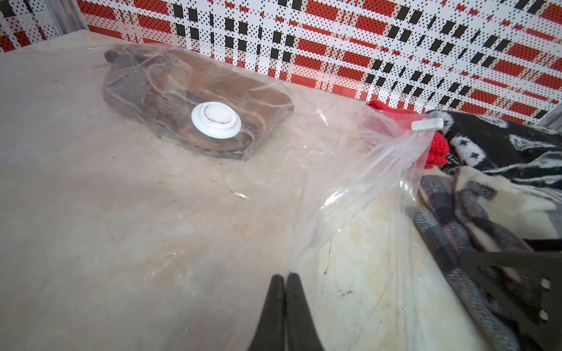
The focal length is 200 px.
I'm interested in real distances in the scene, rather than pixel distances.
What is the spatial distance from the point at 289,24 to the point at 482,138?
0.435m

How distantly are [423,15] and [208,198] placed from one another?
1.848 ft

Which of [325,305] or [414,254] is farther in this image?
[414,254]

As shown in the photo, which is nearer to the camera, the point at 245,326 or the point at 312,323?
the point at 312,323

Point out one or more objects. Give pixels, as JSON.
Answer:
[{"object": "folded brown scarf", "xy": [169, 85]}]

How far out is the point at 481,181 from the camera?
0.252m

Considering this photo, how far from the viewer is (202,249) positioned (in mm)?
175

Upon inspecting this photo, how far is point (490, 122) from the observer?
0.391 meters

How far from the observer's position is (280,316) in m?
0.069

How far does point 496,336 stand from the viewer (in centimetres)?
16.5

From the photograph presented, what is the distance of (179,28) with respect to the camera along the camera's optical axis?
1.466ft

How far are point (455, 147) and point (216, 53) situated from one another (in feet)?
1.777

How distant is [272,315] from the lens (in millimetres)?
69

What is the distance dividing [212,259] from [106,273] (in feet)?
0.248

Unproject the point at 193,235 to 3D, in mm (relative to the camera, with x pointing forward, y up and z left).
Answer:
(180, -53, 82)

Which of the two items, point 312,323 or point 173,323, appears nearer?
point 312,323

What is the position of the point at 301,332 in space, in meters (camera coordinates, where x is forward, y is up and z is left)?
(0.062, -0.047, -0.006)

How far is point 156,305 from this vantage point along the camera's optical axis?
0.142 meters
